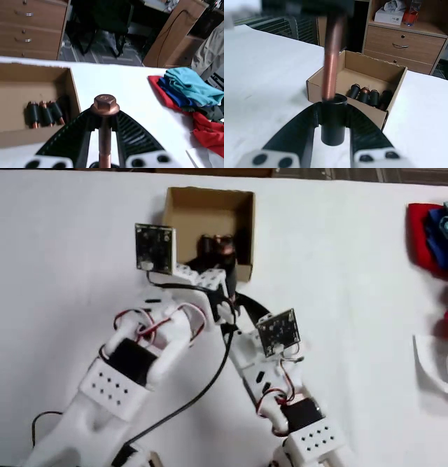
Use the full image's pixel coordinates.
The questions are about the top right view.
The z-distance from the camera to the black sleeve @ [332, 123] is 12.4 centimetres.
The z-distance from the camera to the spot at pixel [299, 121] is 10.6 centimetres.
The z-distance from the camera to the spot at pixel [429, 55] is 106.6 centimetres.
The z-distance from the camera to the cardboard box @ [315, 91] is 29.4 centimetres.
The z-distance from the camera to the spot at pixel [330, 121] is 12.3 centimetres.
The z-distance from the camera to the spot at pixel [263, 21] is 85.0 centimetres.
